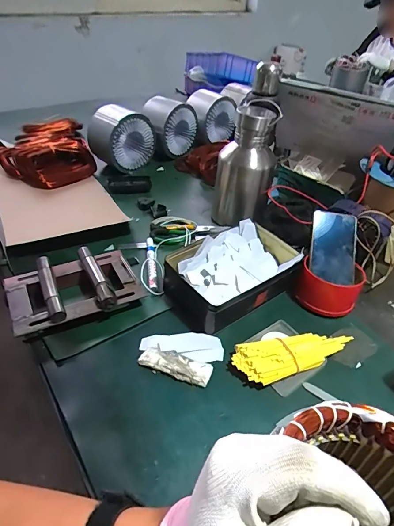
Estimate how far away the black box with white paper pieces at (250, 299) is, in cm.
61.0
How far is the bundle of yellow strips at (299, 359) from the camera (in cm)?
50.9
